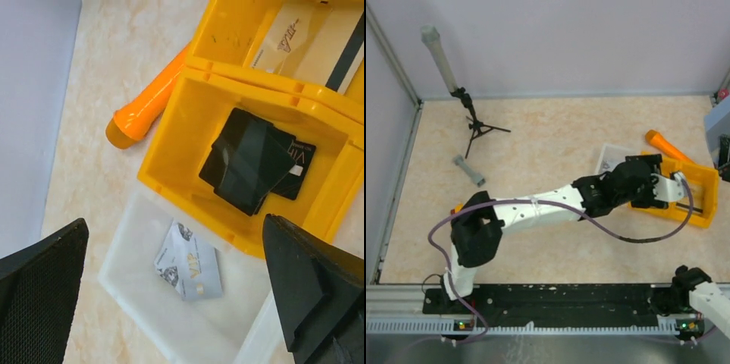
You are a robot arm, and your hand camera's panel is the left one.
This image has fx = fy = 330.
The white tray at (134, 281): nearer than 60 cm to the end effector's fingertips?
Yes
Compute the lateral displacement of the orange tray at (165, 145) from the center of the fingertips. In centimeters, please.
Maybe 1.4 cm left.
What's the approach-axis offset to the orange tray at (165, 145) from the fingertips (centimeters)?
About 15.8 cm along the axis.
